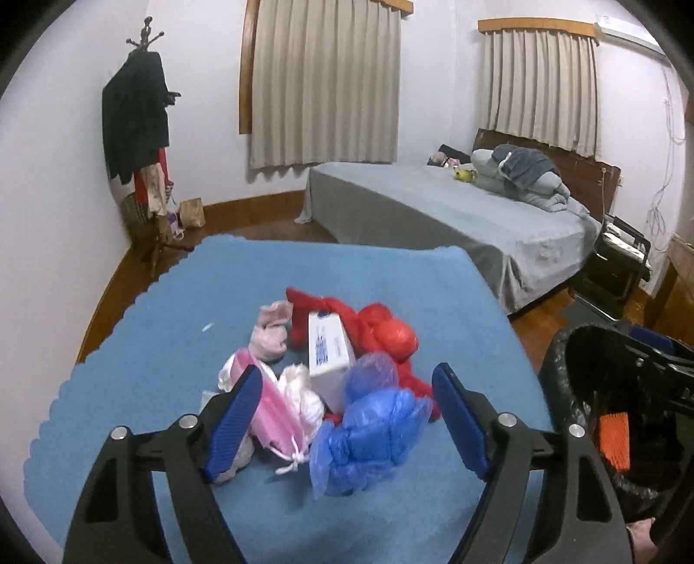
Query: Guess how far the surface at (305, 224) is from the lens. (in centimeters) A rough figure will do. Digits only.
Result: 202
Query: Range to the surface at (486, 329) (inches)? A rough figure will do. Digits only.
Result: 13
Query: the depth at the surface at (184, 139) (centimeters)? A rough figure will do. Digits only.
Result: 163
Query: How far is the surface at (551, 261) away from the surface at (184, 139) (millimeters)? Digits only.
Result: 2660
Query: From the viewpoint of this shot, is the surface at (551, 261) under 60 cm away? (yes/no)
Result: No.
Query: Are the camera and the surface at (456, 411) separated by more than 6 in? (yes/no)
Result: No.
